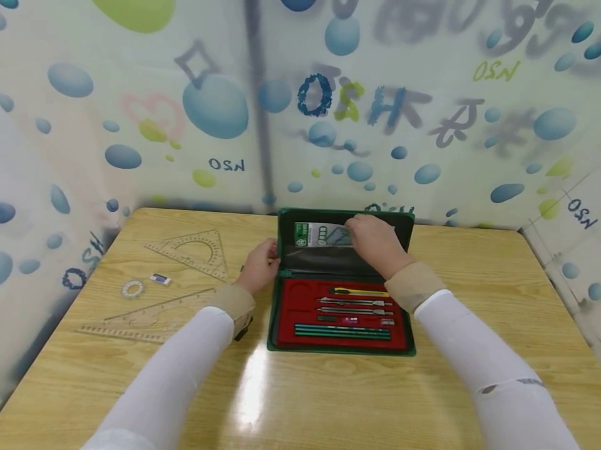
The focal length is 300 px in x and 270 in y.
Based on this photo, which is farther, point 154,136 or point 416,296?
point 154,136

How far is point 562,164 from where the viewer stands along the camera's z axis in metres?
0.580

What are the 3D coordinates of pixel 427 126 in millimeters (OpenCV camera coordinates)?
(248, -212, 566)

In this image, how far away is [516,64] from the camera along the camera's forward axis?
0.476 m

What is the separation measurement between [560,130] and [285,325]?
64.3 cm

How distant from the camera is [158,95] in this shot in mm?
548

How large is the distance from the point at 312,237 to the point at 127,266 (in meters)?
0.398

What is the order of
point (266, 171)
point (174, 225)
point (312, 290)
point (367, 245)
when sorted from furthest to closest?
point (174, 225)
point (266, 171)
point (312, 290)
point (367, 245)

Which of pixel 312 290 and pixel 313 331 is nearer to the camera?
pixel 313 331

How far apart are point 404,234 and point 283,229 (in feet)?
0.780

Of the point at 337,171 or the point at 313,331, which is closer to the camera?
the point at 313,331

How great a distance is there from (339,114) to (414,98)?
0.458ft

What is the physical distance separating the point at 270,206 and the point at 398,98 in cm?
39.4

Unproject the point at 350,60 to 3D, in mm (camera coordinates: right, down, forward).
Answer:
(84, -305, 491)

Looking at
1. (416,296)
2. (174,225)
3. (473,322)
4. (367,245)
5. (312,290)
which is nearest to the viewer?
(473,322)

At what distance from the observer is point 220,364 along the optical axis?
516 millimetres

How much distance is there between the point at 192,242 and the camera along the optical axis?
2.281 feet

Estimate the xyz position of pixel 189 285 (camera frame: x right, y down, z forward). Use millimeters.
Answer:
(-226, 137, 618)

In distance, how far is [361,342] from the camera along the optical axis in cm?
53.2

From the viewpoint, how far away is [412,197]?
27.91 inches

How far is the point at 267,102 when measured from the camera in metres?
0.539

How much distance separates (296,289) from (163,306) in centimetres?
25.9

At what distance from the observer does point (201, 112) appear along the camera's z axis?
0.566 metres
